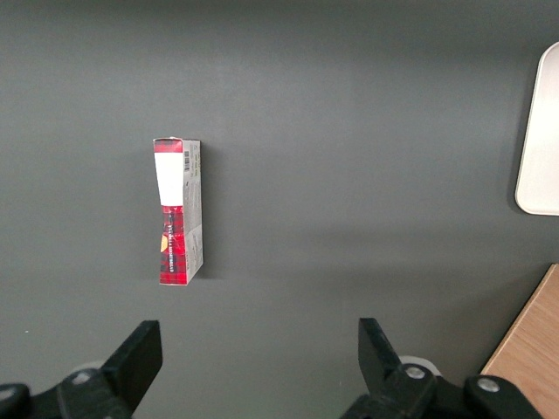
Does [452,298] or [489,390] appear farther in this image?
[452,298]

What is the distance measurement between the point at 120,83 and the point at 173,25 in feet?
0.387

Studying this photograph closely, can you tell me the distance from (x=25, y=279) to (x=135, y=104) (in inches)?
14.13

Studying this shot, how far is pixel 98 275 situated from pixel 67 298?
73mm

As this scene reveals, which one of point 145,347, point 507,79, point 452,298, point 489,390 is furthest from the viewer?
point 452,298

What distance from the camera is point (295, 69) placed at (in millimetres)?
509

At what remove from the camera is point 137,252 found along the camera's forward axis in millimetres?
567

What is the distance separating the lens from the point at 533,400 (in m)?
0.477

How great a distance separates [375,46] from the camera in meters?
0.502

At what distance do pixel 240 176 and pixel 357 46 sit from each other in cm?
26.4

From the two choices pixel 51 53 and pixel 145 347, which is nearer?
pixel 145 347

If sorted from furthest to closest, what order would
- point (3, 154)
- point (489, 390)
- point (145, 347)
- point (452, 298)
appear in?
point (452, 298)
point (3, 154)
point (145, 347)
point (489, 390)

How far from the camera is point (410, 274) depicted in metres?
0.574

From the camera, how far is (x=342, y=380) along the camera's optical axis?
2.040 ft

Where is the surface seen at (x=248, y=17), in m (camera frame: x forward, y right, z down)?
(0.496, -0.049, -0.289)

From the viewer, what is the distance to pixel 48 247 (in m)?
0.565

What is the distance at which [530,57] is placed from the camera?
1.648 ft

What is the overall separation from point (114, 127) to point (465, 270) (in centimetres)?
61.7

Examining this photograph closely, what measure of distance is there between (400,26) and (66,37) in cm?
49.4

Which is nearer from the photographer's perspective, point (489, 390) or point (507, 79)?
point (489, 390)

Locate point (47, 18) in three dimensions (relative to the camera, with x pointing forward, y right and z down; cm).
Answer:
(49.4, -34.3, -28.6)

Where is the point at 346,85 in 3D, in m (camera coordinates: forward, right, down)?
(0.513, 0.098, -0.196)

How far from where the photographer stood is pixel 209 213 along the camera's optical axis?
0.556 meters
